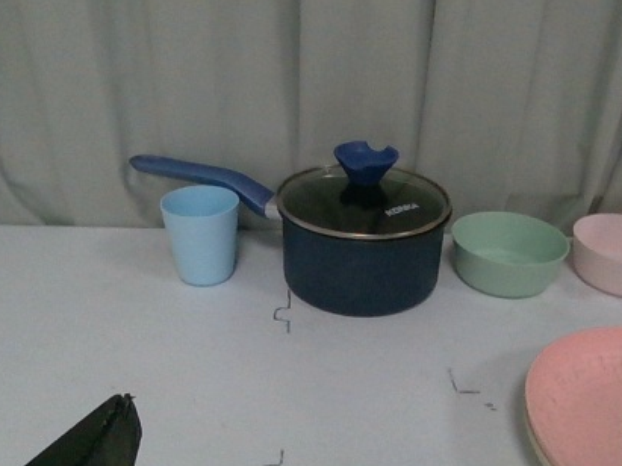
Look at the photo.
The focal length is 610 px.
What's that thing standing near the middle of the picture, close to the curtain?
It's a dark blue saucepan with a glass lid.
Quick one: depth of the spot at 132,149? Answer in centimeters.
65.7
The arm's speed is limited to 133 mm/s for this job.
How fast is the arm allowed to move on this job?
The arm may move at up to 133 mm/s.
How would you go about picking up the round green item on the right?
Gently, by its rim.
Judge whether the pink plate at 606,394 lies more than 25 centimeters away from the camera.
yes
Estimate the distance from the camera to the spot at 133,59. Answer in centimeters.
60.6
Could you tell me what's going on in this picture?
A white table in front of a grey curtain holds a lidded blue pot, a light blue cup, green and pink bowls, and a pink plate at the right edge.
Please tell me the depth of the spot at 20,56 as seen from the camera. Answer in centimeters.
60.3
